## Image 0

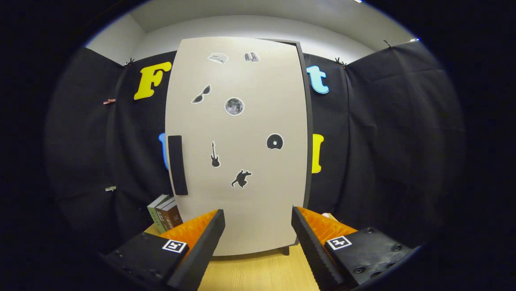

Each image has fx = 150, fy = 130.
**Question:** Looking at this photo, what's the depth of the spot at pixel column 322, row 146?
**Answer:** 40 cm

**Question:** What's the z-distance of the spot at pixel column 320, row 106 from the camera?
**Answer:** 39 cm

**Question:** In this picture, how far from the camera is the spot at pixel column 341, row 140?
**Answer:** 40 cm

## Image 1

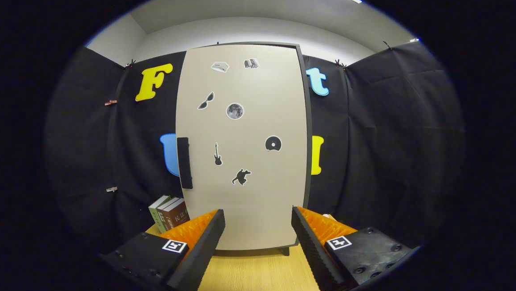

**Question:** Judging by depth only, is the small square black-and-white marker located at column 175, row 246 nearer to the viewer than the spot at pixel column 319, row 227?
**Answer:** Yes

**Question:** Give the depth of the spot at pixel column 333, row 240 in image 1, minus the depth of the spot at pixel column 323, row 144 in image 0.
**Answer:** -34 cm

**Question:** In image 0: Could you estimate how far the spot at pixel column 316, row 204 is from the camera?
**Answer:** 41 cm

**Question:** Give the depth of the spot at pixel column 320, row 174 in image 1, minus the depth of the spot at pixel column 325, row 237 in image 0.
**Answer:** 34 cm

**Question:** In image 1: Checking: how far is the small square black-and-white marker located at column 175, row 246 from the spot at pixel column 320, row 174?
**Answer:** 43 cm

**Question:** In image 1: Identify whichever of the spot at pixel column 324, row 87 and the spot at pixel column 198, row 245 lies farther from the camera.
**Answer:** The spot at pixel column 324, row 87

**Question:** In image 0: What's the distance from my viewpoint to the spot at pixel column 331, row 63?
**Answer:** 38 cm

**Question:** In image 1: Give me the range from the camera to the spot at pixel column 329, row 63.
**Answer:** 38 cm

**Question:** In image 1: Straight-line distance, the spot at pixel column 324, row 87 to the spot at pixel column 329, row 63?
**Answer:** 13 cm

